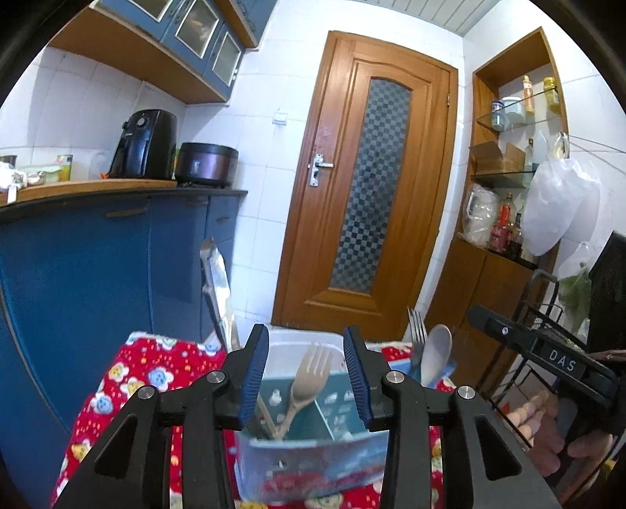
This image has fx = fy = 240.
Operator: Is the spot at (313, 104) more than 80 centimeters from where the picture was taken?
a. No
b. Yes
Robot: b
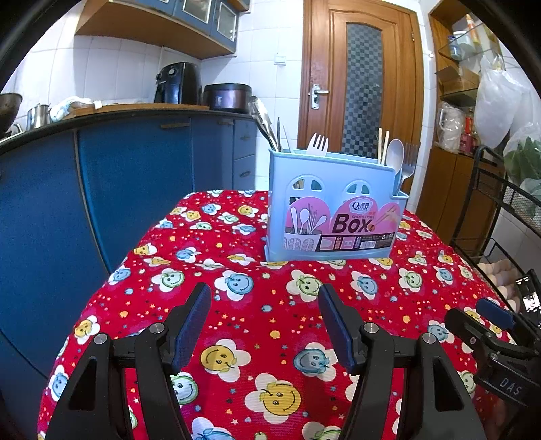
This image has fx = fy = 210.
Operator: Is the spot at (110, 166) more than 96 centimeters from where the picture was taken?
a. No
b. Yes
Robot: a
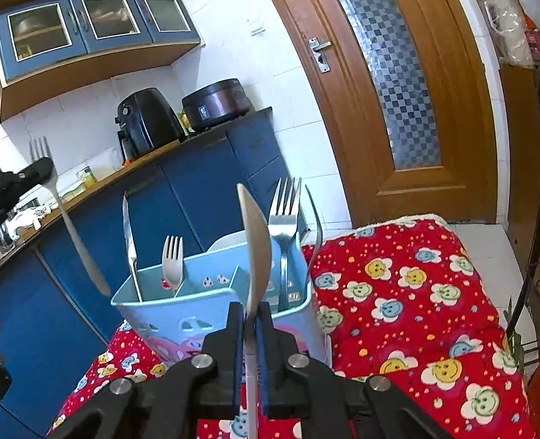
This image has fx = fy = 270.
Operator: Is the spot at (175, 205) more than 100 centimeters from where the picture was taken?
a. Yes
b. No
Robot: b
